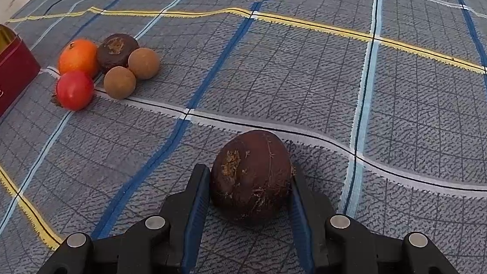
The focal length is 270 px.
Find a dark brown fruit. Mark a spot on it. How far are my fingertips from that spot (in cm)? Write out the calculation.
Where the fingertips would meet: pixel (247, 175), depth ≈ 12.9 cm
Dark brown fruit: pixel (251, 183), depth ≈ 10.1 cm
Forward = object depth - fingertip depth = 10.1 - 12.9 = -2.8 cm
Right of the fingertips ≈ 0.1 cm
Down from the fingertips ≈ -0.5 cm
Distance = √(forward² + right² + down²) = √((-2.8)² + 0.1² + (-0.5)²) = 2.8 cm
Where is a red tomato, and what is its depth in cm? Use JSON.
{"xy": [74, 90], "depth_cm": 16.9}
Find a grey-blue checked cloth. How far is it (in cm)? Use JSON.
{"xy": [331, 67], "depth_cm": 17.4}
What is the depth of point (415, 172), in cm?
11.7
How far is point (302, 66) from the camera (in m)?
0.178
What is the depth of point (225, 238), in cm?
11.3
